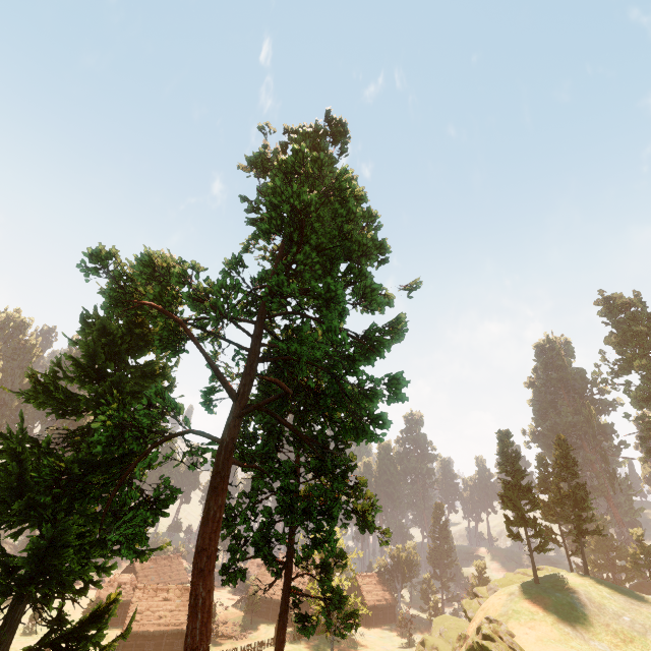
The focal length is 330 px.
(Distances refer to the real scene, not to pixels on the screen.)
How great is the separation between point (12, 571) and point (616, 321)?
2962 inches

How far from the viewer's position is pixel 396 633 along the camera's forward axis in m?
63.1

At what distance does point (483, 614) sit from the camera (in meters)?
33.9

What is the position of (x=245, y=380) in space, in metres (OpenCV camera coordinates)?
(-3.75, 2.61, 15.30)

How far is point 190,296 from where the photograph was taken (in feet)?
48.3

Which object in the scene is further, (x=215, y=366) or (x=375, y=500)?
(x=375, y=500)

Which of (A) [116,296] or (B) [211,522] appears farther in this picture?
(A) [116,296]

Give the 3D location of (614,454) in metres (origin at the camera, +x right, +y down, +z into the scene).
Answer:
(66.18, 29.43, 74.44)

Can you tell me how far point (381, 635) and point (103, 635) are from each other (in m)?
66.7

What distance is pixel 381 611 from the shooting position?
68062 millimetres

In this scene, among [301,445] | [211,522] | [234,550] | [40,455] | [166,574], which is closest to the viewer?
[211,522]

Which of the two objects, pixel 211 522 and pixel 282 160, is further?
pixel 282 160

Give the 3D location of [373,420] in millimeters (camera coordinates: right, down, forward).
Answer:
(2179, 4289, 14680)

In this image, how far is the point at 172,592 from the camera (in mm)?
53938

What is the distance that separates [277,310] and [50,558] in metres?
14.8

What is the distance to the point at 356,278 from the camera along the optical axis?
730 inches

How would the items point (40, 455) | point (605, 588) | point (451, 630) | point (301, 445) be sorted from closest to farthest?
point (40, 455) → point (301, 445) → point (605, 588) → point (451, 630)

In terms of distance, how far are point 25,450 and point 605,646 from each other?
150 feet

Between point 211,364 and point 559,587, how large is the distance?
45024 millimetres

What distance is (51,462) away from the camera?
41.3ft

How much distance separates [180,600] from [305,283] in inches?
2405

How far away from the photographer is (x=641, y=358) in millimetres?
48875

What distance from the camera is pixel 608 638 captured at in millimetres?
28797
